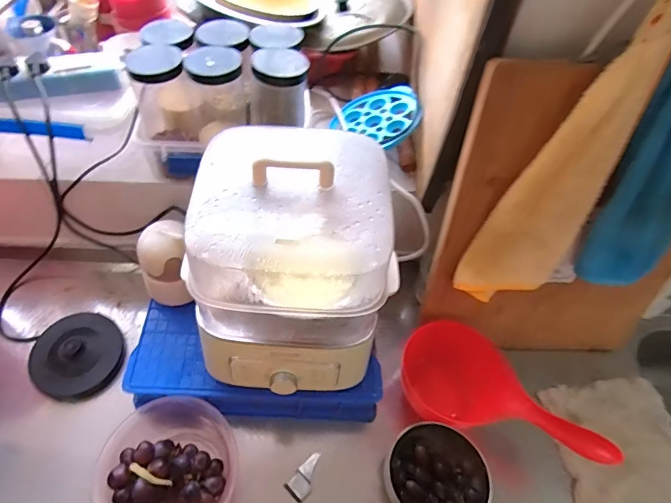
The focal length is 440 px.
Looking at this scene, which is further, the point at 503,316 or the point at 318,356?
the point at 503,316

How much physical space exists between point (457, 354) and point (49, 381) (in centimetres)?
62.8

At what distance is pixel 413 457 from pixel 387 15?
71.8 cm

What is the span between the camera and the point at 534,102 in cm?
48.0

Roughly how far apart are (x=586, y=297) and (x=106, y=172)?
0.750 metres

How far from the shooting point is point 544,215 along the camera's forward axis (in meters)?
0.542

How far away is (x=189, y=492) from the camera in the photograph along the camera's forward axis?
19.90 inches

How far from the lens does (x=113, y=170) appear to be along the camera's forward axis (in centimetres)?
65.3

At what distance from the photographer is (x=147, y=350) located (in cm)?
59.8

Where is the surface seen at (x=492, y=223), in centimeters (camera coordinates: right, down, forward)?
(18.9, -3.4, 55.3)

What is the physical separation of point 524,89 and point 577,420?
496 mm

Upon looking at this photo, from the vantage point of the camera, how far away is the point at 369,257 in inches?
16.25

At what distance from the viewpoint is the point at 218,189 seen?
43.5 centimetres

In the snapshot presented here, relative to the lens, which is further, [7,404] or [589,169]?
[7,404]

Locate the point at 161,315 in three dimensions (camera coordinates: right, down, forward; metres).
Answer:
(-0.265, 0.096, 0.638)

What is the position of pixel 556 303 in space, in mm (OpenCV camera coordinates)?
(324, 77, 684)

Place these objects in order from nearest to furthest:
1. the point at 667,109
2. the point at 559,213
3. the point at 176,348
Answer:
1. the point at 667,109
2. the point at 559,213
3. the point at 176,348

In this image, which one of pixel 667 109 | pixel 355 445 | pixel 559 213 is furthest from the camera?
pixel 355 445

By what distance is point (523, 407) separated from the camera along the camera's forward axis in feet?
2.009

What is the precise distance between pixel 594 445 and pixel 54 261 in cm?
86.7

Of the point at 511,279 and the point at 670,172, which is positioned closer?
the point at 670,172

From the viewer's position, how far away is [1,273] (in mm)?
711

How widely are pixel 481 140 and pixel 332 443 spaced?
48.5cm
